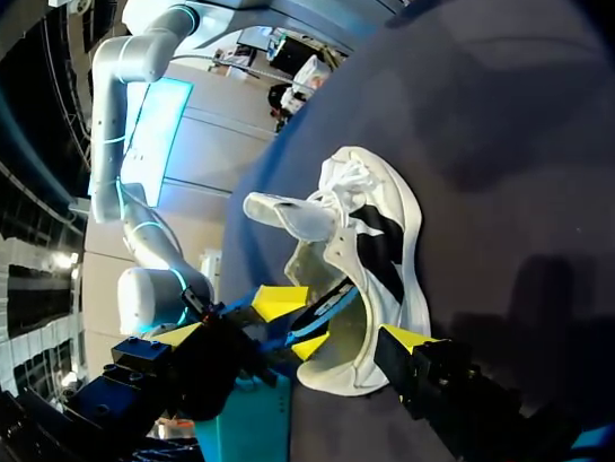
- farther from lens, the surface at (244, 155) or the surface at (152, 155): surface at (244, 155)
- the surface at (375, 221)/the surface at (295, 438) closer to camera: surface at (375, 221)
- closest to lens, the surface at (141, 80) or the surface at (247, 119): surface at (141, 80)
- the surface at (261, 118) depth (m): 2.7
